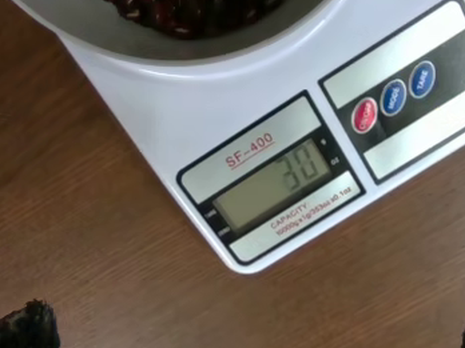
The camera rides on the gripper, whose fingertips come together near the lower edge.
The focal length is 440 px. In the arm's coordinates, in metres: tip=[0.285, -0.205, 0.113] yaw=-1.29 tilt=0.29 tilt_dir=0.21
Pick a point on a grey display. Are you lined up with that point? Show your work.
Grey display: at (283, 194)
Spot straight below the gripper: (260, 216)
Error right in the picture ~ 0.010 m
Error up in the picture ~ 0.011 m
Picture right, in the arm's axes = (cos(yaw), sin(yaw)) = (cos(-1.29), sin(-1.29)) = (0.277, -0.961)
Picture up, in the arm's axes = (-sin(yaw), cos(yaw)) = (0.961, 0.277)
Move = error right * picture right + error up * picture up = 0.010 * (0.277, -0.961) + 0.011 * (0.961, 0.277) = (0.013, -0.007) m
Target = tip + move = (0.285, -0.205) + (0.013, -0.007) = (0.298, -0.212) m
Distance to move = sqrt(0.013**2 + (-0.007)**2) = 0.015 m
Lined up (within 0.02 m)? 0.015 < 0.02, so yes
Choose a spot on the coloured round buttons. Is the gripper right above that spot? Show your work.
Coloured round buttons: at (392, 98)
Spot straight below the gripper: (260, 216)
Error right in the picture ~ 0.057 m
Error up in the picture ~ 0.053 m
Picture right, in the arm's axes = (cos(yaw), sin(yaw)) = (cos(-1.29), sin(-1.29)) = (0.277, -0.961)
Picture up, in the arm's axes = (-sin(yaw), cos(yaw)) = (0.961, 0.277)
Move = error right * picture right + error up * picture up = 0.057 * (0.277, -0.961) + 0.053 * (0.961, 0.277) = (0.067, -0.040) m
Target = tip + move = (0.285, -0.205) + (0.067, -0.040) = (0.352, -0.245) m
Distance to move = sqrt(0.067**2 + (-0.040)**2) = 0.078 m
Lined up (within 0.02 m)? 0.078 >= 0.02, so no
